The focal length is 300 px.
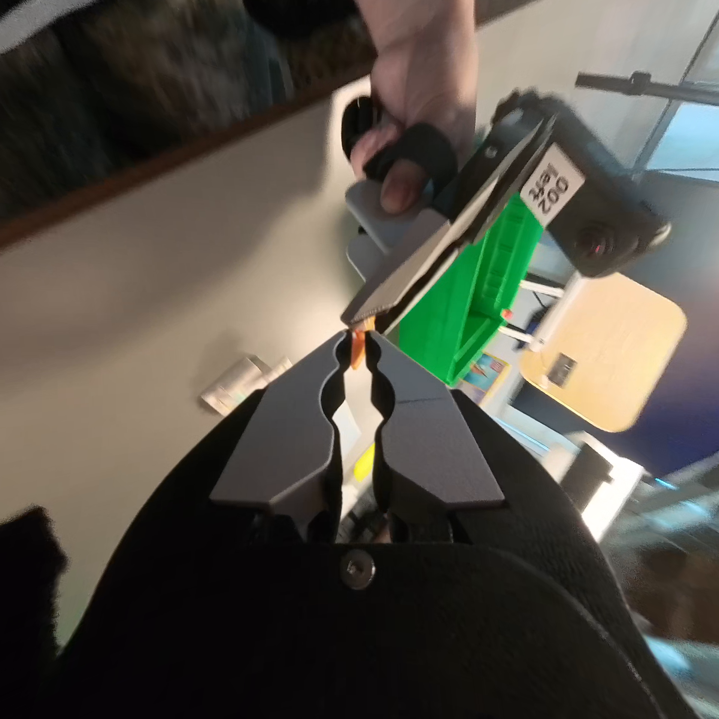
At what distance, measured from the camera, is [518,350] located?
5.970ft

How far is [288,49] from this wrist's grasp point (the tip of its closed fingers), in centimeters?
52.6

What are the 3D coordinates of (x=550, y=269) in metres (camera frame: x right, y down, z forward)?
(1.648, -0.776, 2.601)

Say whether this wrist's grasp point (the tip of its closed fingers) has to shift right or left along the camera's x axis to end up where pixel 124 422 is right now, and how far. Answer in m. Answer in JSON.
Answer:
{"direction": "left", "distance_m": 0.163}

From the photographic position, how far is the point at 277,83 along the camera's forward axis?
0.394m

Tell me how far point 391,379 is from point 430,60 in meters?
0.173

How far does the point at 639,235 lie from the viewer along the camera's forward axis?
16.0cm

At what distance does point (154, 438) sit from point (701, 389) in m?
2.107

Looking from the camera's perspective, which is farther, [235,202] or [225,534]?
[235,202]

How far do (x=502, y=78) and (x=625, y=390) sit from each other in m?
0.600

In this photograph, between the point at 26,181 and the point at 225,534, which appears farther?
the point at 26,181

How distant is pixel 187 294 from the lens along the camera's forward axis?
0.654ft

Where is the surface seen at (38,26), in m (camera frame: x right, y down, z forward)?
(-0.208, -0.216, 0.196)

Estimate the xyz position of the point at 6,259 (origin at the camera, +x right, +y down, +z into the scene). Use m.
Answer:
(-0.155, -0.044, 0.133)

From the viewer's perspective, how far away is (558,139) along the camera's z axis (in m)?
0.174

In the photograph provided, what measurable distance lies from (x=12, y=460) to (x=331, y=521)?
35.9 cm

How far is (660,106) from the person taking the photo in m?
1.900

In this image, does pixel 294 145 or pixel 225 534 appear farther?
pixel 294 145

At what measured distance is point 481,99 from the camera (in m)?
0.342

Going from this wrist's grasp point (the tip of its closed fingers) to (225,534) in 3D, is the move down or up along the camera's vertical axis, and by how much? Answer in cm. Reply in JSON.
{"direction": "down", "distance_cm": 4.7}

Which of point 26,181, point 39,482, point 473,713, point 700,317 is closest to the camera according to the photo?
point 473,713

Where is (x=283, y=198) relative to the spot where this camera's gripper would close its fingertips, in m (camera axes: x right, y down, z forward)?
(-0.055, -0.103, 0.065)

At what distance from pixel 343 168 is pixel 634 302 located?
29.36 inches

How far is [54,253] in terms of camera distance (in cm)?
14.3

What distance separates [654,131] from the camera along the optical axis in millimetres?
1990

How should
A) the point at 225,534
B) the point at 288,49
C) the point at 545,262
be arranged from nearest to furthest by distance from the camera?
the point at 225,534 < the point at 288,49 < the point at 545,262

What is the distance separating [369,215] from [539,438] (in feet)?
17.377
